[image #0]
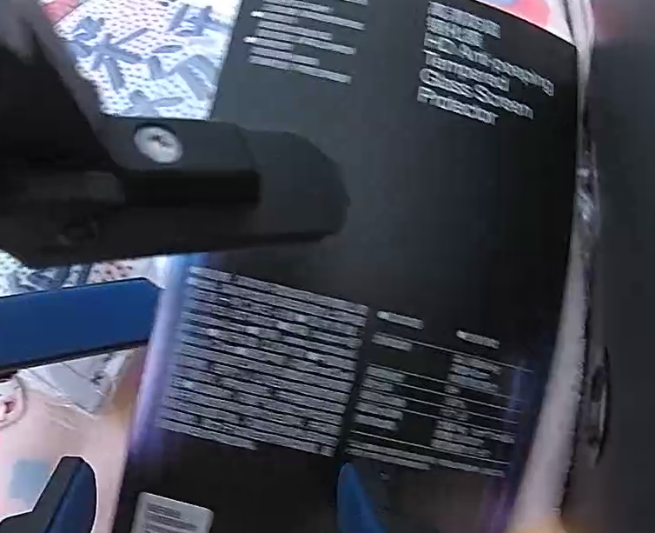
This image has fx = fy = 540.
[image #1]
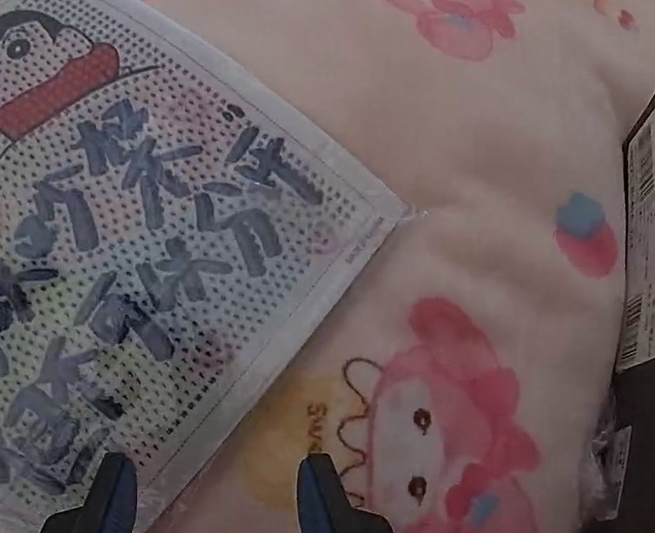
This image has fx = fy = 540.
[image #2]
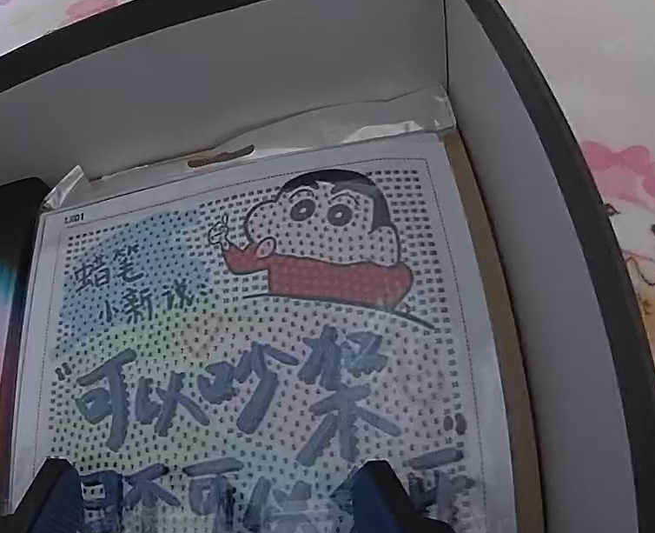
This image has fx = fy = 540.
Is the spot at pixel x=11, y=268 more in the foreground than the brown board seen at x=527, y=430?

no

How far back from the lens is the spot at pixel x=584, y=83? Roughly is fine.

around 9 inches

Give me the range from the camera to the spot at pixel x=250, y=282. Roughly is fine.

around 7 inches

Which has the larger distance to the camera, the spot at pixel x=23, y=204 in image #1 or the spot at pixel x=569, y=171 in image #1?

the spot at pixel x=569, y=171 in image #1

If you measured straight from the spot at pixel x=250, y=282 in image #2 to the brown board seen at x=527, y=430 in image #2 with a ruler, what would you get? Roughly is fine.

around 4 inches

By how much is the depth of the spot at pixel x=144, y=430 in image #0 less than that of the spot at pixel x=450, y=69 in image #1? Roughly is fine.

3 inches

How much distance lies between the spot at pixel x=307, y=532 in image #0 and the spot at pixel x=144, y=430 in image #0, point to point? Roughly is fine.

around 2 inches

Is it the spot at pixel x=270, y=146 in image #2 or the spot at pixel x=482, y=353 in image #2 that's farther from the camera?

the spot at pixel x=270, y=146 in image #2

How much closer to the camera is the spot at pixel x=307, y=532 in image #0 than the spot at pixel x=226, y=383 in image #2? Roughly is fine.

2 inches

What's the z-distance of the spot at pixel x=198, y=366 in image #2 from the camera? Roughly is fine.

around 7 inches

